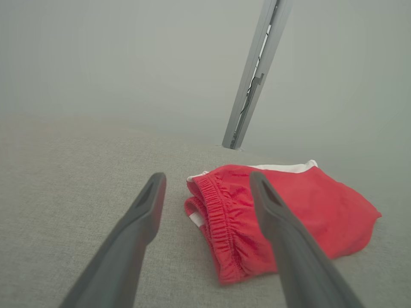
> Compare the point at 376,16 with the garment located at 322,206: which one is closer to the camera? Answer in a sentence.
The garment located at 322,206 is the nearer one.
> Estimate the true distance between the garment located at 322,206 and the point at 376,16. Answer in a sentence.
I get 58.9 cm.
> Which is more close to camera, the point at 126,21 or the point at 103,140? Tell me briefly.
Closer: the point at 103,140
